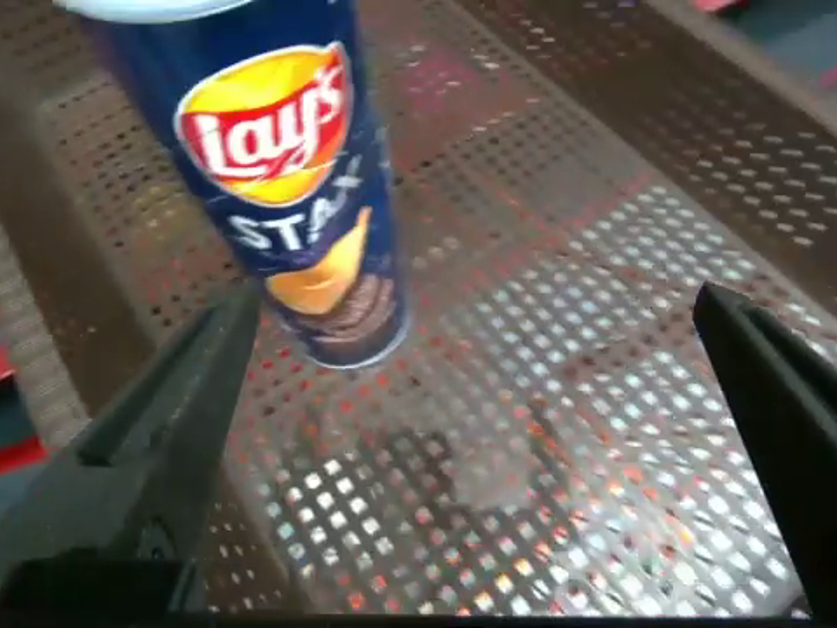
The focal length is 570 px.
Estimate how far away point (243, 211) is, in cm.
16.7
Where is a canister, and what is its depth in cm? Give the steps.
Pixel: (295, 194)
Edges: (197, 194), (364, 74)
Size in the image = √((364 − 197)² + (194 − 74)²) = 206 px
Actual size ≈ 5.9 cm
Depth = focal length × actual size ÷ size in the image = 570 × 5.9 ÷ 206 = 16.3 cm
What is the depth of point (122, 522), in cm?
6.5
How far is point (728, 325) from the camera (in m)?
0.105
